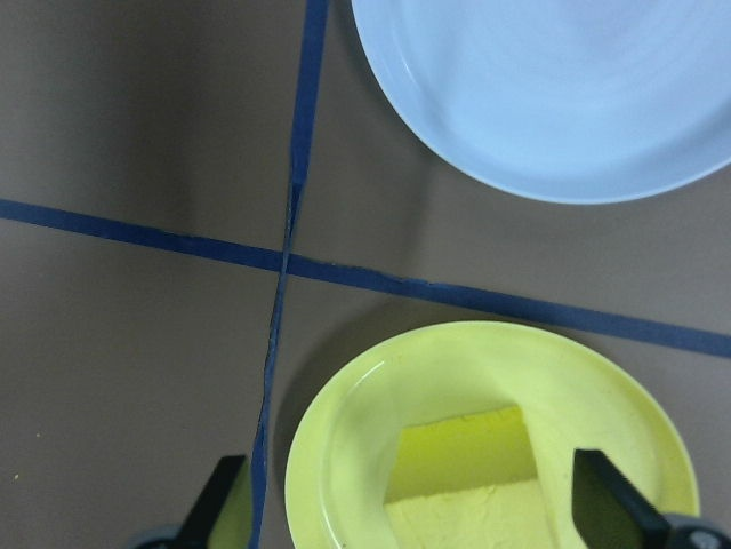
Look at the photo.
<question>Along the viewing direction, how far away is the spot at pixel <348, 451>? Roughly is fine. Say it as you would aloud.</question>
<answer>Twenty-six centimetres.</answer>
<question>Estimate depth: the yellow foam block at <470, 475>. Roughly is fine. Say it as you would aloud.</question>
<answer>Twenty-one centimetres.</answer>
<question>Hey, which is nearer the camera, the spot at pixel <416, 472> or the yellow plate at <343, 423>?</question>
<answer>The spot at pixel <416, 472>.</answer>
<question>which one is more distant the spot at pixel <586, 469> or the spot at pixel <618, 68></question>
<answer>The spot at pixel <618, 68>.</answer>
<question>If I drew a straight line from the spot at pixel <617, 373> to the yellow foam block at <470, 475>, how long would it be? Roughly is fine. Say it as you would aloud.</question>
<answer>Eight centimetres.</answer>
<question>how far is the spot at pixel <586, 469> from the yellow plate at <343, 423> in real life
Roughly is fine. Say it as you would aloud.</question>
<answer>Fourteen centimetres.</answer>
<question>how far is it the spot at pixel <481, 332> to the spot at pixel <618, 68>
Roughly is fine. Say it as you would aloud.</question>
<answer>Twelve centimetres.</answer>
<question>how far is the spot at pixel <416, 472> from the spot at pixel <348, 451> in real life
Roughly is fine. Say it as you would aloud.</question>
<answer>Five centimetres.</answer>
